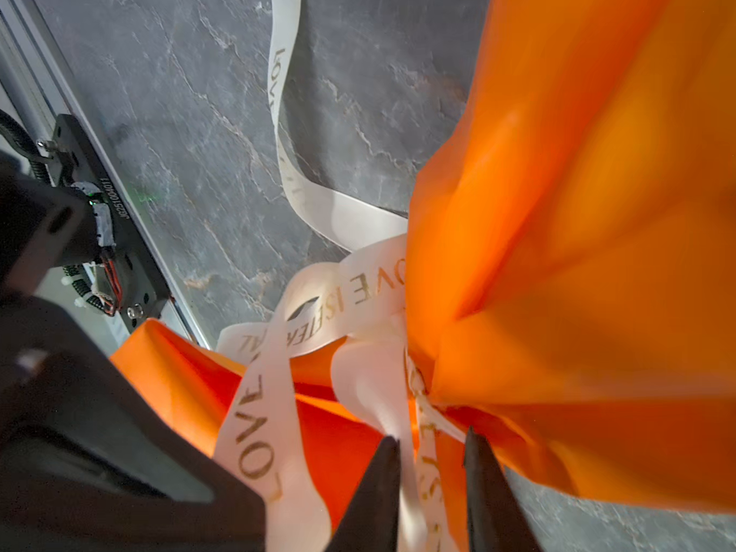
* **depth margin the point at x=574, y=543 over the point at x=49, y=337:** 2.1 in
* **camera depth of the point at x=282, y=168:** 8.8 in
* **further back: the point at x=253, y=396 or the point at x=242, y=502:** The point at x=253, y=396
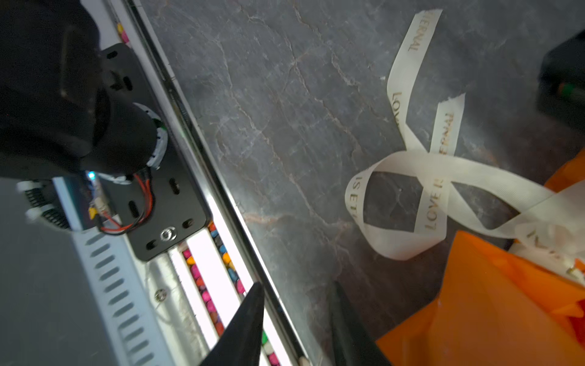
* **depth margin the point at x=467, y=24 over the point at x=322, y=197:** 1.2 in
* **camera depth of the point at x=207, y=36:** 8.8 in
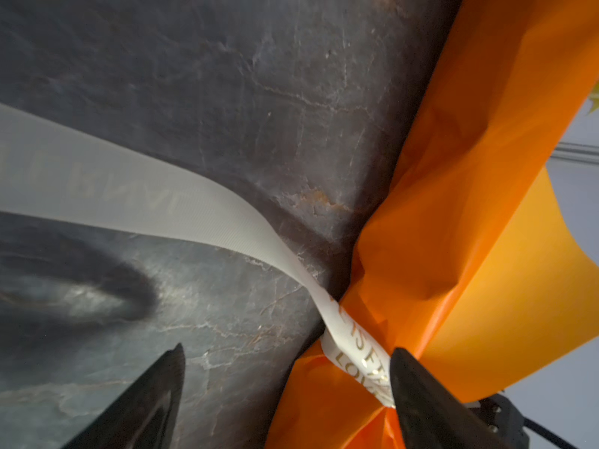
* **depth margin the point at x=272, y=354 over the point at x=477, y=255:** 1.2 in
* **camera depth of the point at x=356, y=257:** 7.3 in
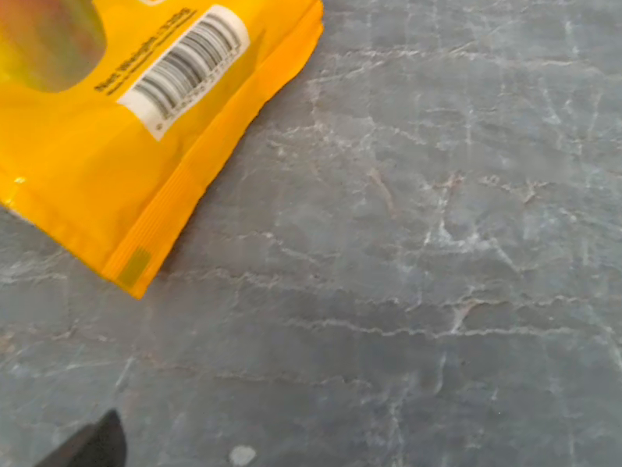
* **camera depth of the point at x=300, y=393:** 7.2 in
